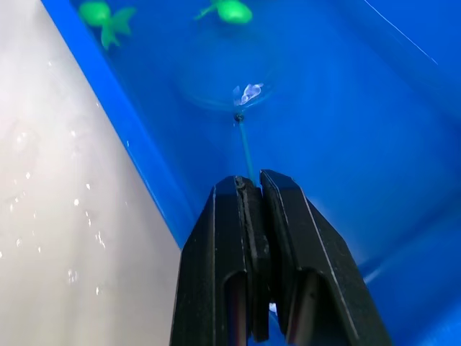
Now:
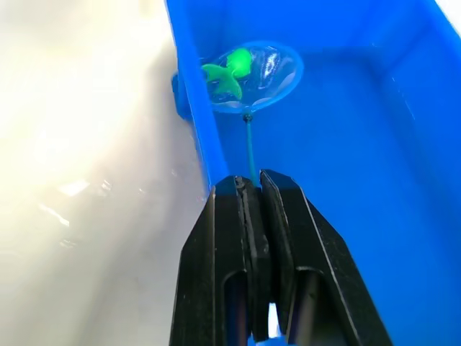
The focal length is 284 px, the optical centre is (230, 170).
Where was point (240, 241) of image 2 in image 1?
on the gripper
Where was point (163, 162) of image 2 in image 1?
[53, 88]
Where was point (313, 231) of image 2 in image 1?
on the gripper
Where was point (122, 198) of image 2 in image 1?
[20, 132]
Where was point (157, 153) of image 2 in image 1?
[46, 82]
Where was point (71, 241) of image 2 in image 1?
out of view
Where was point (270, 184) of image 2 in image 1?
on the gripper
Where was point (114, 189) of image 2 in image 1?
[10, 127]
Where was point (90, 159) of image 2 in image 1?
out of view
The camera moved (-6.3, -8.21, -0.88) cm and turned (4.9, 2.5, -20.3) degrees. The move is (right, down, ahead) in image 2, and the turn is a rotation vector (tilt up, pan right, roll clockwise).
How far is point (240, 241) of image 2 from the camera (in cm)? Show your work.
In image 1: it moves with the camera, so can't triangulate
Depth by eye ≈ 6.0 cm
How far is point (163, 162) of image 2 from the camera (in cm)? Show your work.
In image 1: (53, 88)
Lens distortion: small
Corrected for the turn = (53, 88) rotated by (-4.9, -2.5, 20.3) degrees = (77, 54)
Shift in y = 54 - 162 = -108 px
Pixels from centre = 54 - 170 = -116 px
Depth = (focal length × move down - pixels from centre × move ahead) / shift = (284 × (-8.21) - (-116) × (-0.88)) / (-108) = (-2331.64 - 102.08) / (-108) = -2433.72 / (-108) = 22.5 cm
